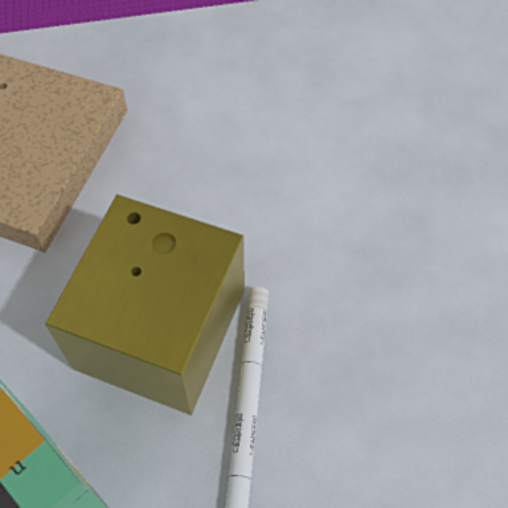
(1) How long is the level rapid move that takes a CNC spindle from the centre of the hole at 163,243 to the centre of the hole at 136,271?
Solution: 0.7in.
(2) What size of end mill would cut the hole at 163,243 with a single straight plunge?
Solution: 0.4in.
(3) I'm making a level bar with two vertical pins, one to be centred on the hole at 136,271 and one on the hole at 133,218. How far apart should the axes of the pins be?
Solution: 1.0in.
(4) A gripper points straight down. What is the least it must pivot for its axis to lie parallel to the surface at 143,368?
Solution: 0°.
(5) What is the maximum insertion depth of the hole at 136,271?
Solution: 0.3in.
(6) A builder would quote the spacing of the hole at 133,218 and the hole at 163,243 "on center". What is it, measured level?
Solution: 0.7in.
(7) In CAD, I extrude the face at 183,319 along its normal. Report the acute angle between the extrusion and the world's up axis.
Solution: 0°.
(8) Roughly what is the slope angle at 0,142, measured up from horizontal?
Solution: 0°.
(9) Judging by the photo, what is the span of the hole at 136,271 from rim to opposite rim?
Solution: 0.2in.
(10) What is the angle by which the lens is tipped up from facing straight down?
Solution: 29°.
